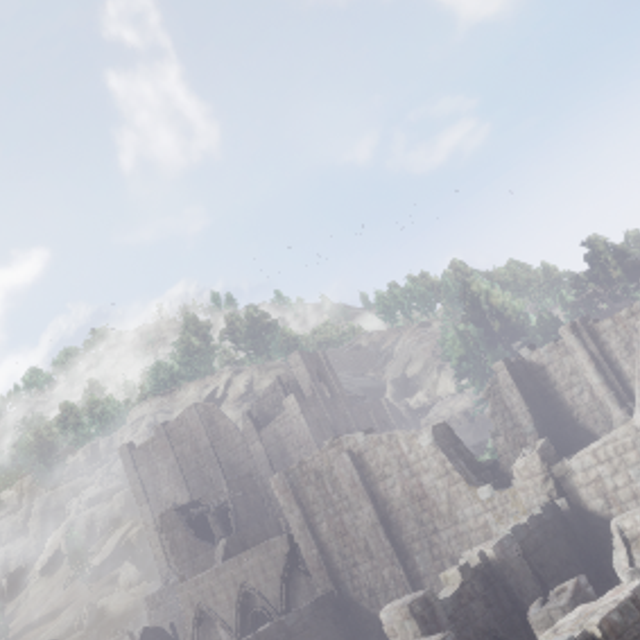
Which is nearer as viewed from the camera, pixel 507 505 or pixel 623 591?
pixel 623 591

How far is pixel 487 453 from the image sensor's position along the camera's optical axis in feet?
181

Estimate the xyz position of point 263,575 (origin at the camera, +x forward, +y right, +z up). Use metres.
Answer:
(43.85, -3.55, -13.64)

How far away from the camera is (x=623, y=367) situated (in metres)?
38.2

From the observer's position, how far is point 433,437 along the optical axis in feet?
114

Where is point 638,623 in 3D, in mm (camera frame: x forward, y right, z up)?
(14080, 5141, -4798)

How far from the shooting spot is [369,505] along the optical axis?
37.4 m

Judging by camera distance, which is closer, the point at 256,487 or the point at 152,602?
the point at 256,487

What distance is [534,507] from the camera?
3184 centimetres

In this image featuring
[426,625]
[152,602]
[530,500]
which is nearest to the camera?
[426,625]

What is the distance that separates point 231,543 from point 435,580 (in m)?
17.5

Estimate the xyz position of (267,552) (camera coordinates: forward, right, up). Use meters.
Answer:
(43.42, -3.27, -12.36)

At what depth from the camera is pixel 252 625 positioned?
45185 mm

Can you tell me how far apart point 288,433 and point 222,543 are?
18.7 m

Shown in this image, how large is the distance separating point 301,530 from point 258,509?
22.7 metres

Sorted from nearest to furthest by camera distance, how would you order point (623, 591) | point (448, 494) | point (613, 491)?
point (623, 591)
point (613, 491)
point (448, 494)

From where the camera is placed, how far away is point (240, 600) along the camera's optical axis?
1774 inches

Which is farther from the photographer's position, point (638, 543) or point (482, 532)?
point (482, 532)

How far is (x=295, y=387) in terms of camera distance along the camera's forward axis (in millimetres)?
77587

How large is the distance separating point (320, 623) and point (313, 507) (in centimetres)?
509

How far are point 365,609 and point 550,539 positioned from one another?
516 inches

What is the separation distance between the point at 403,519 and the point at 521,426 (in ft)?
31.8

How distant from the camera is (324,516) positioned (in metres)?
40.2
